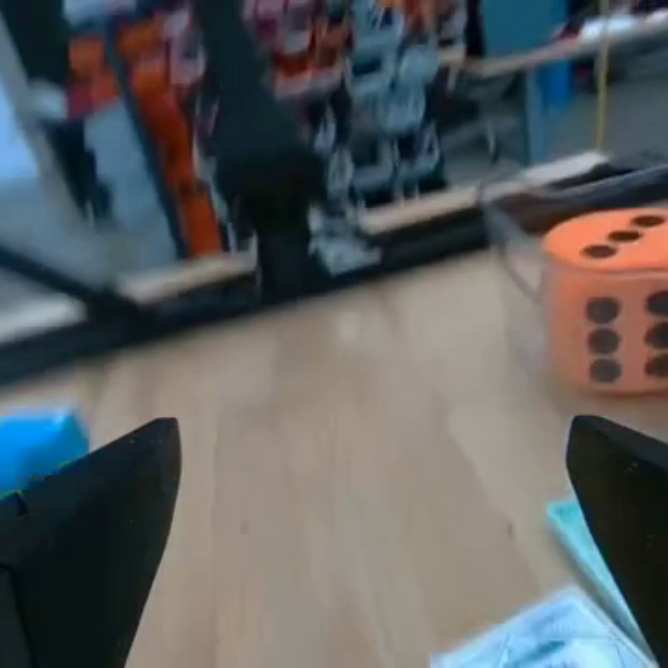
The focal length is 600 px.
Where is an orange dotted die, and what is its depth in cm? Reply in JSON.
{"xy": [631, 269], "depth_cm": 28.7}
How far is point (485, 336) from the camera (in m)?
0.423
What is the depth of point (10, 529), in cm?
6.4
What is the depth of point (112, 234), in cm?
353.9
